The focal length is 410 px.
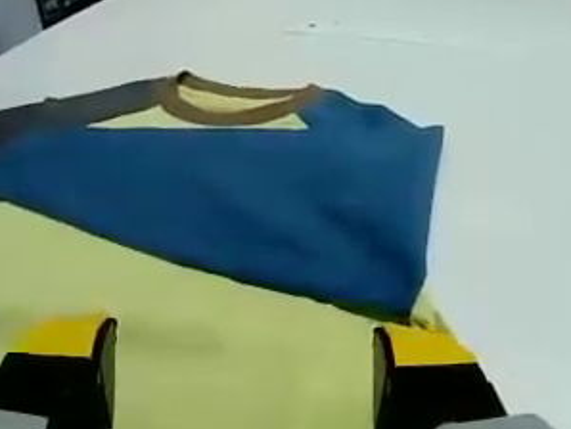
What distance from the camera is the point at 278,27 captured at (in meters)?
0.46

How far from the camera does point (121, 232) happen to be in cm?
21.5

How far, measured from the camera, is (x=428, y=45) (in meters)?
0.41

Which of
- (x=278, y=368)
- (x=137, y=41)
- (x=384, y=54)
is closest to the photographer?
(x=278, y=368)

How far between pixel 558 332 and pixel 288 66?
32.3cm

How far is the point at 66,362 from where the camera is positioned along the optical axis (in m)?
0.08

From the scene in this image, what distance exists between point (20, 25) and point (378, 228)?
7.334 feet

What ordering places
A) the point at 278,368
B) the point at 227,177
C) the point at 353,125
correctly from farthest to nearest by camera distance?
the point at 353,125 → the point at 227,177 → the point at 278,368

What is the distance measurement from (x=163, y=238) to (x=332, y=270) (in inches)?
3.59

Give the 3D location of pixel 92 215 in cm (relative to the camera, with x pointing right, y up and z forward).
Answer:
(-11.4, -0.4, 22.4)

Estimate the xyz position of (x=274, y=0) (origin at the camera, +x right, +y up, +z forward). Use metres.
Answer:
(-0.010, 0.326, 0.561)

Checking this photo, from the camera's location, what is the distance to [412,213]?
20.9 cm

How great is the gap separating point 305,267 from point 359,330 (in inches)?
1.62

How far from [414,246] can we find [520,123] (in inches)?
6.98

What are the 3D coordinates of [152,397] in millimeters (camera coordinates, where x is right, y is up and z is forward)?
(-52, -78, 150)

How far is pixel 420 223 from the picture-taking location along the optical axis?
0.668ft

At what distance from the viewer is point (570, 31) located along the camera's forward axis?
457 millimetres

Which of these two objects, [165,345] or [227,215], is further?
[227,215]

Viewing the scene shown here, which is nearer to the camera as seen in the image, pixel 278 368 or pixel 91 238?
pixel 278 368

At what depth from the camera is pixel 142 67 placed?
39.5 centimetres

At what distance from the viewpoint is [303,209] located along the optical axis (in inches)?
8.75

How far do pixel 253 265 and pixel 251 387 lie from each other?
0.06 metres

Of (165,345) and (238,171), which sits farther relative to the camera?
(238,171)
